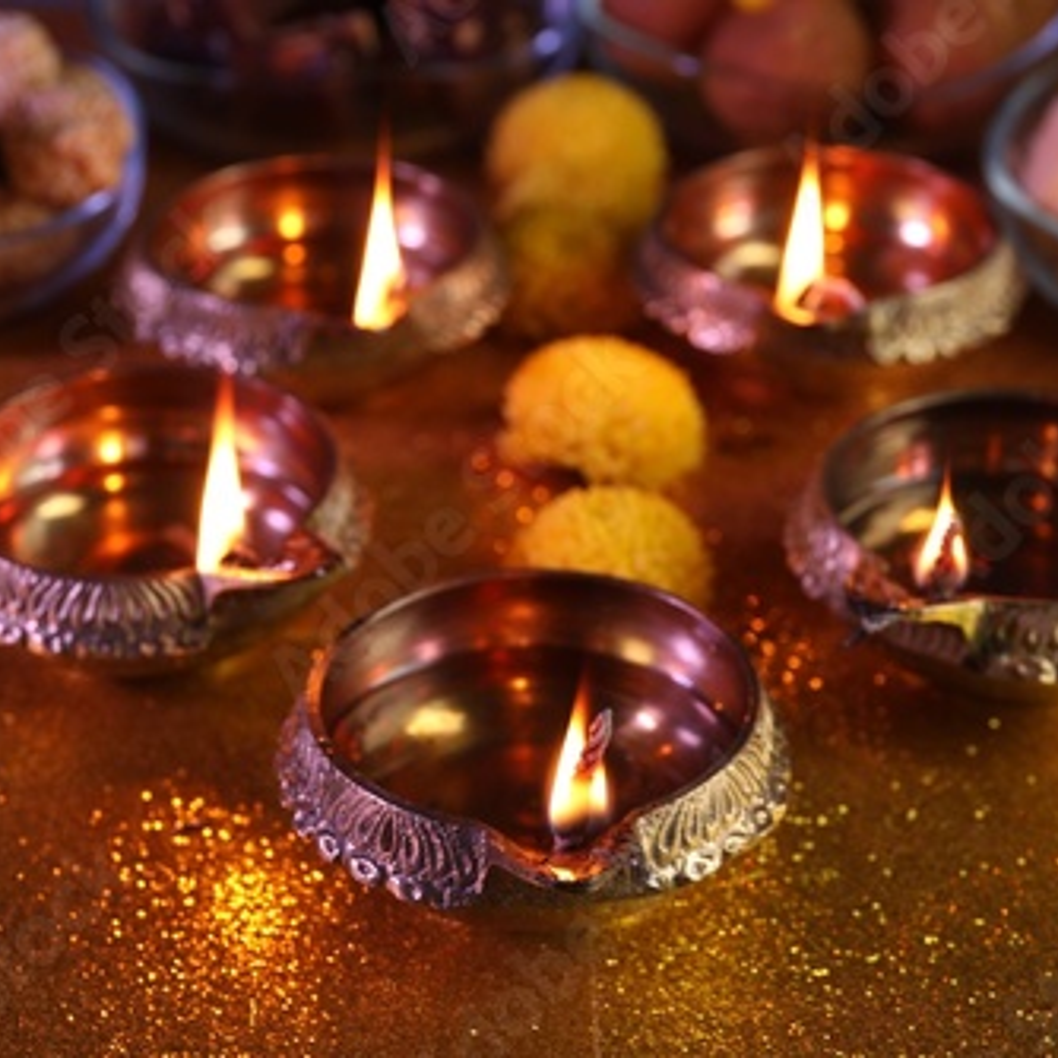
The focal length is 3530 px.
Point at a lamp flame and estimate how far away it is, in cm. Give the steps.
Pixel: (381, 254)
Edge pixels: (378, 327), (384, 131)
Apparent size = sqrt((384 - 378)^2 + (327 - 131)^2) = 196 px
Actual size ≈ 3.4 cm
Distance from the camera = focal length * actual size / apparent size = 3530 * 3.4 / 196 = 61.2 cm
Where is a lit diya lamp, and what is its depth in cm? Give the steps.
Pixel: (530, 742)
Edge pixels: (283, 749), (783, 742)
Apparent size = sqrt((783 - 283)^2 + (749 - 742)^2) = 500 px
Actual size ≈ 7.6 cm
Distance from the camera = focal length * actual size / apparent size = 3530 * 7.6 / 500 = 53.7 cm
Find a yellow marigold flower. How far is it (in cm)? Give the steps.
Pixel: (603, 413)
Edge pixels: (505, 394), (701, 432)
Apparent size = sqrt((701 - 505)^2 + (432 - 394)^2) = 200 px
Actual size ≈ 3.4 cm
Distance from the camera = focal length * actual size / apparent size = 3530 * 3.4 / 200 = 60.0 cm
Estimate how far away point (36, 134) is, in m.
0.652
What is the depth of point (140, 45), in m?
0.722
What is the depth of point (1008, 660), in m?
0.537
